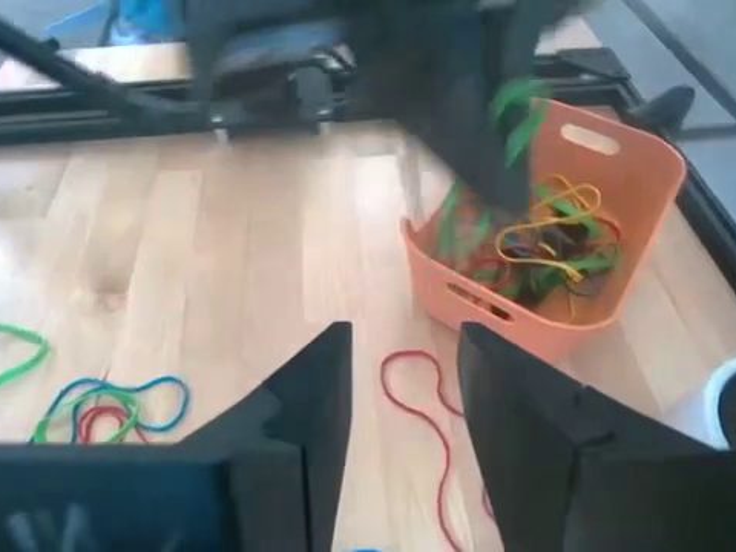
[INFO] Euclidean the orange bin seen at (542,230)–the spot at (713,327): 0.142 meters
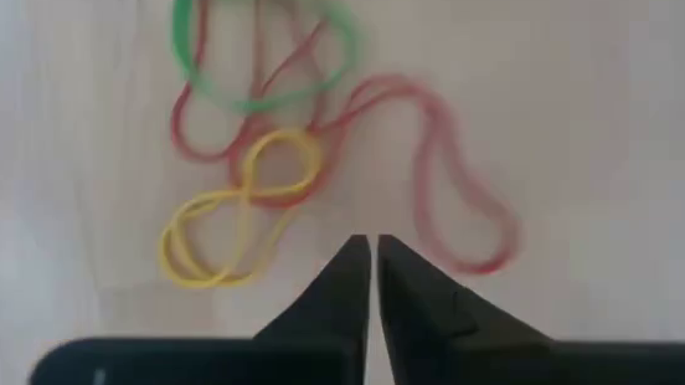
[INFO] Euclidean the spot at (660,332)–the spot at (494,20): 0.139 meters
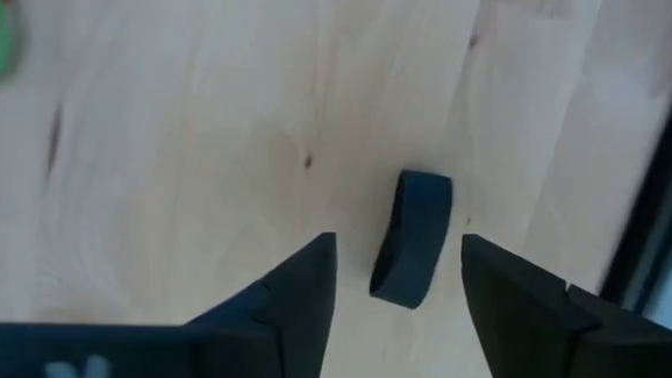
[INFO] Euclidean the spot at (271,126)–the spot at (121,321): 0.099 meters
